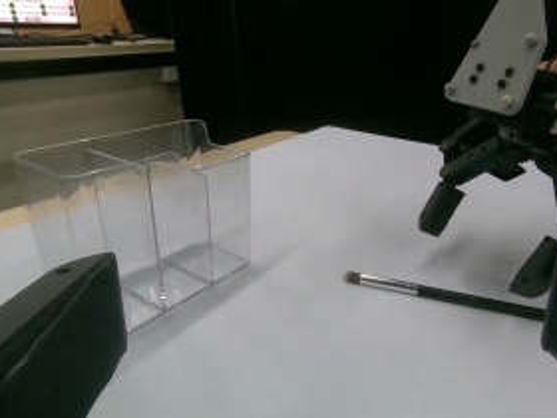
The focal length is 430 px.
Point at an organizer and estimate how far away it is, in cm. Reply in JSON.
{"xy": [136, 194], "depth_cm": 22.7}
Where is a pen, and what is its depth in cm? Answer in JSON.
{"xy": [363, 279], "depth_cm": 31.3}
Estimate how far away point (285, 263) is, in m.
0.333
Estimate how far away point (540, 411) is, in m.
0.213
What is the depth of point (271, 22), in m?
1.497
